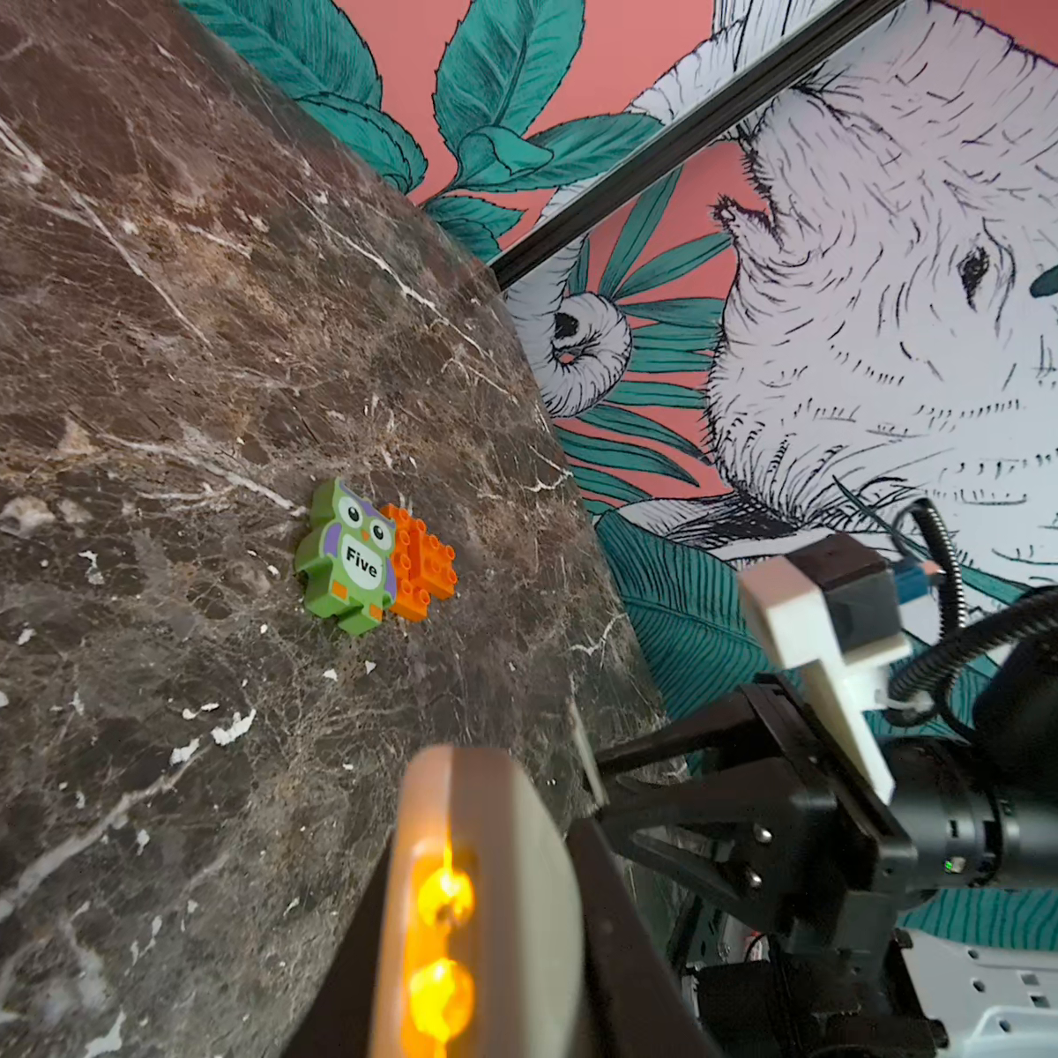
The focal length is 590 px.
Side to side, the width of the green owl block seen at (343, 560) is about 5.2 centimetres.
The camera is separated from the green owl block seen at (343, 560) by 29.9 centimetres.
